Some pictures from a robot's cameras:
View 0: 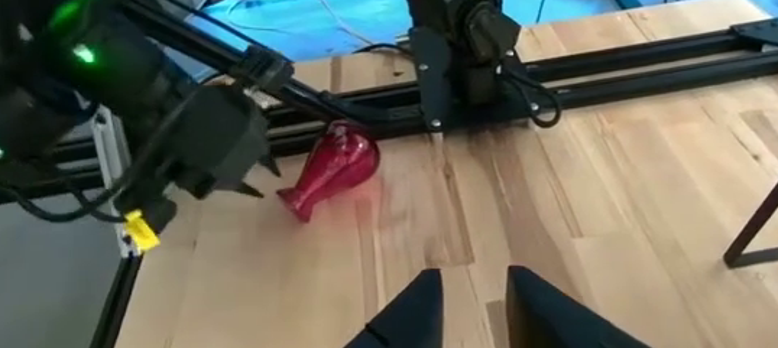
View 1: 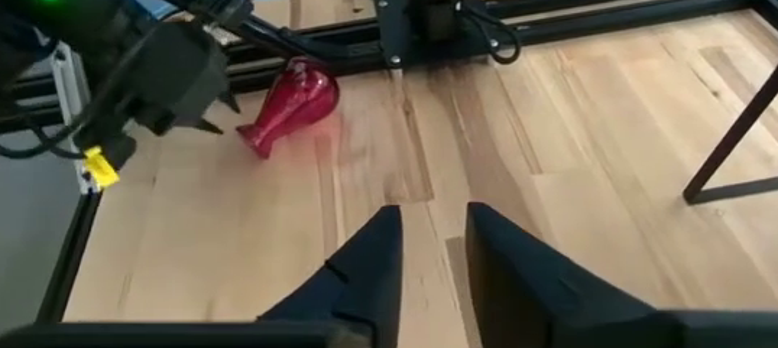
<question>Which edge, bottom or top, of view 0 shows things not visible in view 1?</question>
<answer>top</answer>
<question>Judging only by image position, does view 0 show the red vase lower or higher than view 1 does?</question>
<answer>lower</answer>
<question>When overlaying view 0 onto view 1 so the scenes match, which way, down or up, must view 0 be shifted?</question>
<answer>up</answer>
